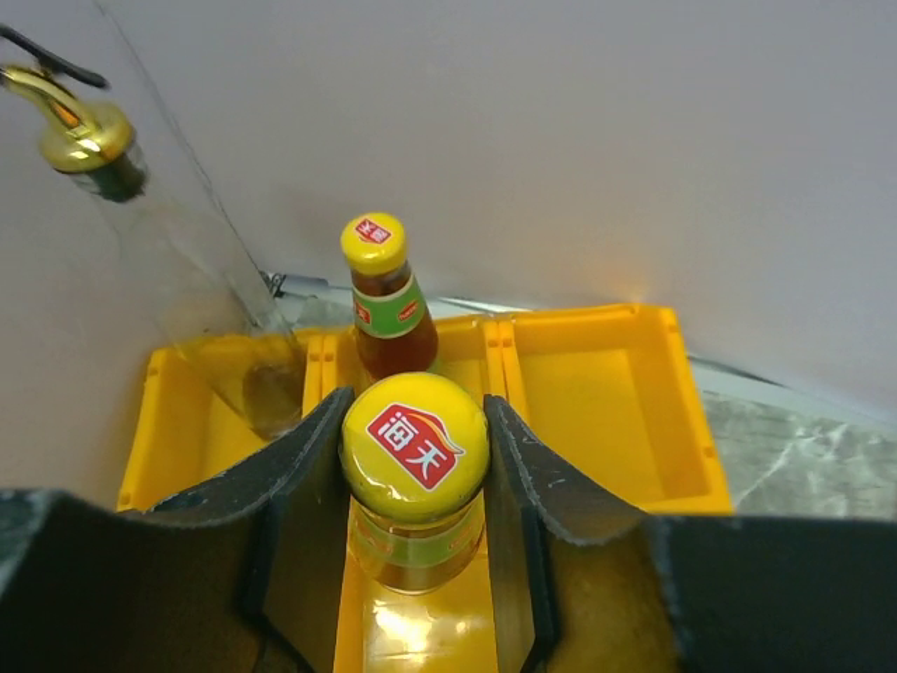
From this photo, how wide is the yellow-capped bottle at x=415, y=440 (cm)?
2.8 cm
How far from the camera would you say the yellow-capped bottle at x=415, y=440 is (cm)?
11.5 cm
